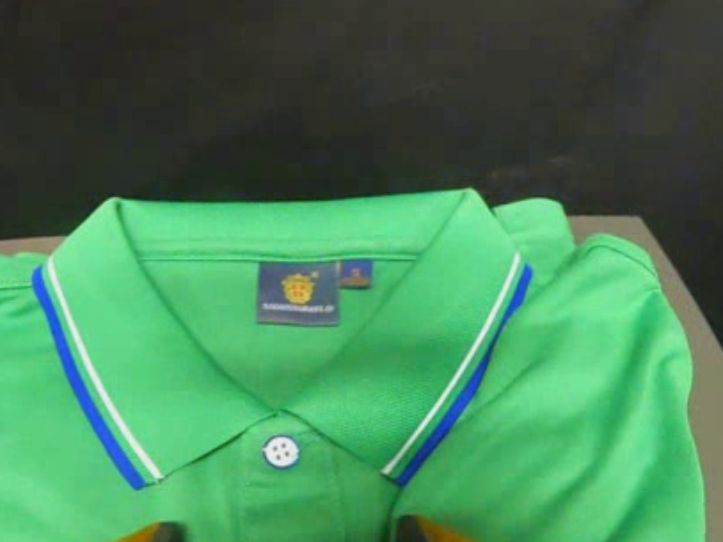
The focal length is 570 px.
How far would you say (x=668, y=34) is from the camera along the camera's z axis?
59.0 cm

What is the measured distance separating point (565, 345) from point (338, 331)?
0.080 meters

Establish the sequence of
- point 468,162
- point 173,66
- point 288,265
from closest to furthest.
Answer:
point 288,265
point 173,66
point 468,162

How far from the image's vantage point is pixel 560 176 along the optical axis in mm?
737

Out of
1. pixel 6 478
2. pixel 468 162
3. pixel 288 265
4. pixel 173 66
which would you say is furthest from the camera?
pixel 468 162

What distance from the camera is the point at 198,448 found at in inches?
6.21

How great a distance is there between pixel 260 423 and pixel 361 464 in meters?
0.034

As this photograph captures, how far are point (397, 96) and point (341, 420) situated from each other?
522mm

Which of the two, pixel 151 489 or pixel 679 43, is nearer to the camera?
pixel 151 489

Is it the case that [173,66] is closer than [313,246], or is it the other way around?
[313,246]

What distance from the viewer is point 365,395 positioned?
0.171 metres

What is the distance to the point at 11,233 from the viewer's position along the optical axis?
0.600m

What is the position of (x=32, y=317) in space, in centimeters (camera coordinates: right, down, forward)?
(-12.6, 1.9, 19.5)

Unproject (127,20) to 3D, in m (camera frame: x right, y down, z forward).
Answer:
(-0.215, -0.282, 0.467)

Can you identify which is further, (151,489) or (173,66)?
(173,66)

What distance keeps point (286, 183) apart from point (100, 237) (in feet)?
1.531

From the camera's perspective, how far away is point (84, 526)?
13.7 centimetres

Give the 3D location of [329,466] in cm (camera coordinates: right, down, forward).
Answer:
(-0.8, 6.5, 15.7)

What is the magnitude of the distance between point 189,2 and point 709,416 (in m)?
0.550

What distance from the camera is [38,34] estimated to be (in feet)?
1.463

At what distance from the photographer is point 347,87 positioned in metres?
0.588

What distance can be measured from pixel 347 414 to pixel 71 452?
0.089 m

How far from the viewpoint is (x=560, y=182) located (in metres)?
0.744
